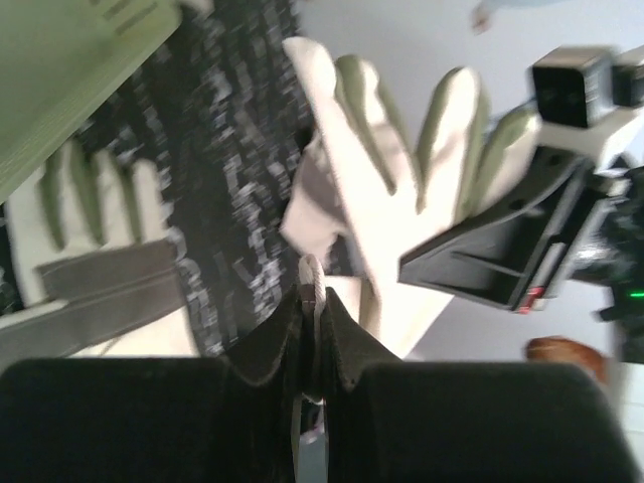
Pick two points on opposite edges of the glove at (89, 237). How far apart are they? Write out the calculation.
Actual span ≈ 16.5 cm
Edge pixels: (84, 155), (96, 343)
Span in the image = √((96 − 84)² + (343 − 155)²) = 188 px
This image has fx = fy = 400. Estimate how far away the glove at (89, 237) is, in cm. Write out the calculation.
Depth = focal length × actual span ÷ span in the image = 400 × 16.5 ÷ 188 = 35.1 cm
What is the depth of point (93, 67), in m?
0.363
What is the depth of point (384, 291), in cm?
22.2
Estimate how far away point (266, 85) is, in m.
0.599
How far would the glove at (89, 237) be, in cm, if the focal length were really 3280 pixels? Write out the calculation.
Depth = focal length × actual span ÷ span in the image = 3280 × 16.5 ÷ 188 = 287.9 cm
